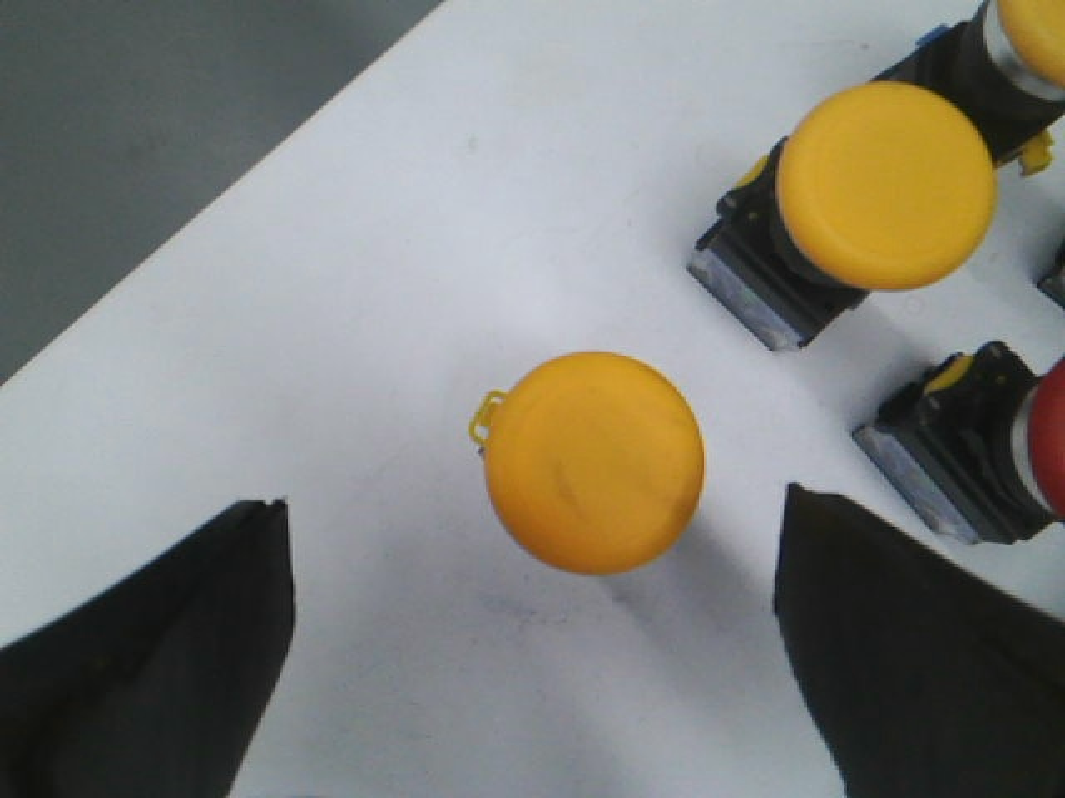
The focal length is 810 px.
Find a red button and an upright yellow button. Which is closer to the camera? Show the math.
Red button: pixel (982, 446), depth ≈ 16.5 cm
Upright yellow button: pixel (594, 461), depth ≈ 13.9 cm
Comparison: 13.9 < 16.5
Answer: upright yellow button
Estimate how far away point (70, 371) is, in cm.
21.3
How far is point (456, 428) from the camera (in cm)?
21.3
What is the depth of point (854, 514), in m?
0.10
